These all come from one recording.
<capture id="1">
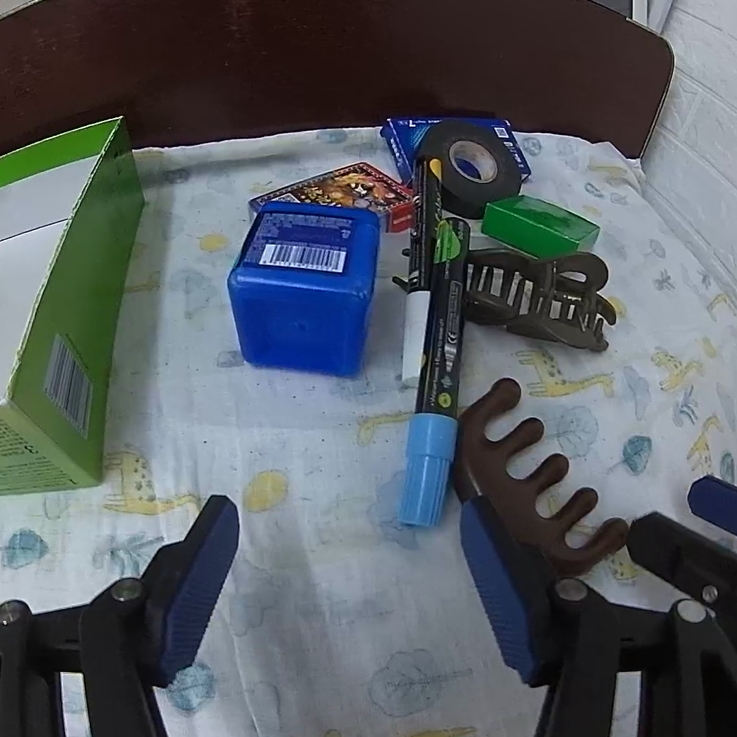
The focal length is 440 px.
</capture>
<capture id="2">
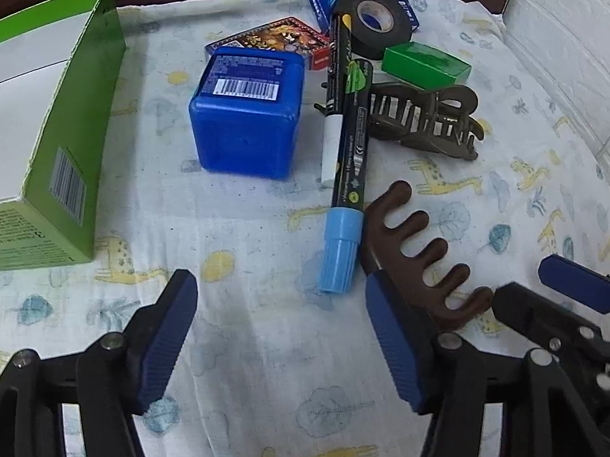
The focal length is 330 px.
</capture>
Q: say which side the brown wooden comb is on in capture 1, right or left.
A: right
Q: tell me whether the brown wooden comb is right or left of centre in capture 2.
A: right
